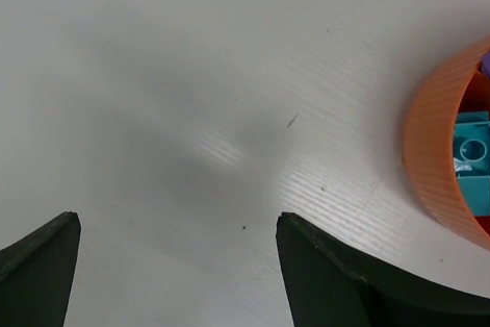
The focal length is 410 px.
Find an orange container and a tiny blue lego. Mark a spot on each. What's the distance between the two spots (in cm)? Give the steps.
Orange container: at (455, 89), depth ≈ 22.1 cm
Tiny blue lego: at (481, 139), depth ≈ 23.1 cm
Gap across the image ≈ 3.4 cm
Depth gap = 23.1 − 22.1 = 1.0 cm
Distance = √(gap across the image² + depth gap²) = √(3.4² + 1.0²) = 3.5 cm
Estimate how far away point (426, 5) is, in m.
0.300
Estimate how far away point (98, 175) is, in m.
0.343
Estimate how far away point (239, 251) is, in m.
0.327
